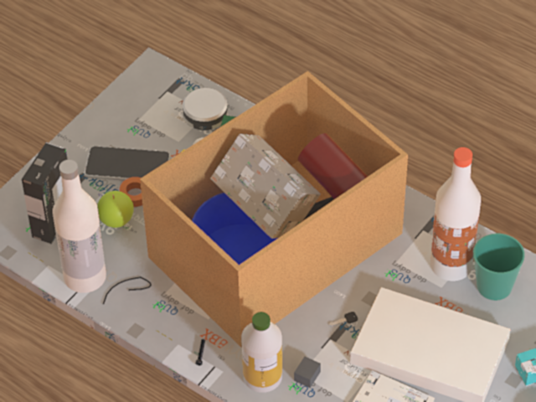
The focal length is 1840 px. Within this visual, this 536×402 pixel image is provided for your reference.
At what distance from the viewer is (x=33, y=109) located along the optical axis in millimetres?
4608

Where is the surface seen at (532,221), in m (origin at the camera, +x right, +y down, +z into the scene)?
(0.626, 0.049, 4.364)

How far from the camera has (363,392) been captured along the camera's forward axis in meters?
3.105

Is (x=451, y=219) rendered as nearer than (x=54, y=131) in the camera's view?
Yes

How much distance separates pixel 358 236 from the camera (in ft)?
10.569

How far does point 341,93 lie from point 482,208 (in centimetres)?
49.7

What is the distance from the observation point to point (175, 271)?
3236 millimetres

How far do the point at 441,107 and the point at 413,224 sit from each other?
129.0cm

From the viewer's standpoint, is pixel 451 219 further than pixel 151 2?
No

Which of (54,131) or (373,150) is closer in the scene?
(373,150)

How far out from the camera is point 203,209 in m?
3.260

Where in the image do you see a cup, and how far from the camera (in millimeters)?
(497,265), 3257 millimeters

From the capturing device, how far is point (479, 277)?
3200 millimetres

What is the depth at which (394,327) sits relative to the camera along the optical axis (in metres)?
3.159

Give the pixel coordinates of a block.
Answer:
(307,372)

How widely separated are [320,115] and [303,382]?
503 mm

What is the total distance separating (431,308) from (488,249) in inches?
5.95

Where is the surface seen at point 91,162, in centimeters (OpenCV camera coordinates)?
(-32.9, -7.3, 343.7)

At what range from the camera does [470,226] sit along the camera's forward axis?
315.3 cm
